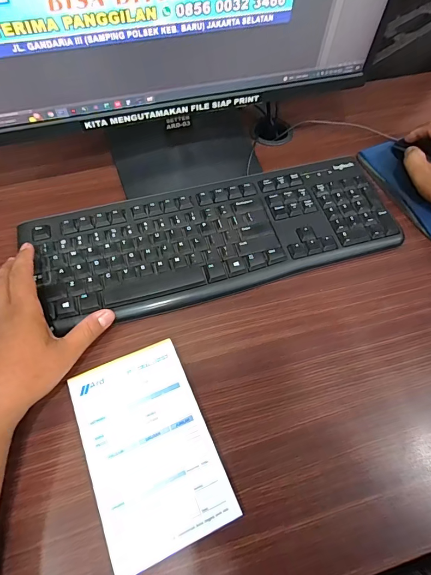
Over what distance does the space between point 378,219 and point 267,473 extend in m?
0.311

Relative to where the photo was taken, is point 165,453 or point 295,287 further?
point 295,287

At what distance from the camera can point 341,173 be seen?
17.86 inches

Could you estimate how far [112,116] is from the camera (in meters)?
0.397

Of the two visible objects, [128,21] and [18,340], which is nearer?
[18,340]

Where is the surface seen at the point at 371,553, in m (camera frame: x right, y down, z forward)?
(0.125, 0.215, 0.277)

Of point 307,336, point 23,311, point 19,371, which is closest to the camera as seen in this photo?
point 19,371

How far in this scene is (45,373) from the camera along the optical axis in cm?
29.9

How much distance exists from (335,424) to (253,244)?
205mm

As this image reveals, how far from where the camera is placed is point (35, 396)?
0.291m

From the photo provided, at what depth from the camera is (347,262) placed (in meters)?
0.409

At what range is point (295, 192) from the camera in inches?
17.11

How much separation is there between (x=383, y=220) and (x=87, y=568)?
0.453 meters

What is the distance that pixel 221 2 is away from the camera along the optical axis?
1.108 feet

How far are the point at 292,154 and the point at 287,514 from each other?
0.436 metres

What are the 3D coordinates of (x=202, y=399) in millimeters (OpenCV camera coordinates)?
(-13, 108, 332)

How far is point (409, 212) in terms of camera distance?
1.467 feet

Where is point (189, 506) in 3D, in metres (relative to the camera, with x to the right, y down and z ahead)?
(-0.022, 0.182, 0.286)

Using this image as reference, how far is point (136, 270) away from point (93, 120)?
0.594 feet

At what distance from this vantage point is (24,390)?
0.929ft

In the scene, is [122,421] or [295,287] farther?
[295,287]

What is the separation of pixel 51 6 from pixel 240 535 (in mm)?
479

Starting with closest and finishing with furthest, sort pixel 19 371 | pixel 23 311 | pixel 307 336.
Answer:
pixel 19 371 → pixel 23 311 → pixel 307 336
